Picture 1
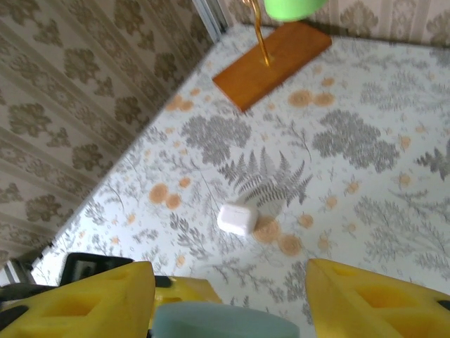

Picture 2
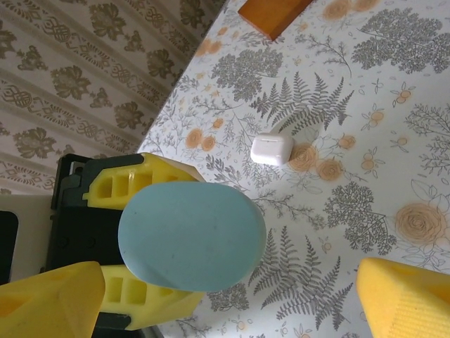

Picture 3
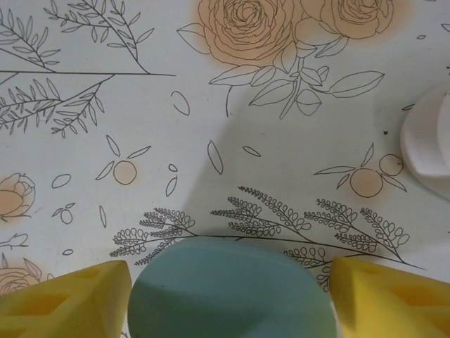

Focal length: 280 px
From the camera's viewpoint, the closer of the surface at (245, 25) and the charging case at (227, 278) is the charging case at (227, 278).
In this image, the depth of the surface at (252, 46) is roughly 4.1 inches.
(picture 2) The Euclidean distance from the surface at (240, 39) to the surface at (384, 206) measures 15.6 inches.
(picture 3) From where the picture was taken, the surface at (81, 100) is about 4.2 inches away.
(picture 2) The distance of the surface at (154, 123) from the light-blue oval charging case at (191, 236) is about 20.9 inches.
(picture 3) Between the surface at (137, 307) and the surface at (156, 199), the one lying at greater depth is the surface at (156, 199).
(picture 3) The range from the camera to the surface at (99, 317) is 2.9 inches.
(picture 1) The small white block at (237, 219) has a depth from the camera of 15.6 inches.
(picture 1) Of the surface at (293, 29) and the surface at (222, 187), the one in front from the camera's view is the surface at (222, 187).
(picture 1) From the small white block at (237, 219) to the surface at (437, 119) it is 12.2 inches.
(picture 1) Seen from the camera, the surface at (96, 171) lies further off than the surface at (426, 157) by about 11.4 inches.
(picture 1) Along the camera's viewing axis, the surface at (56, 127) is 21.5 inches out.
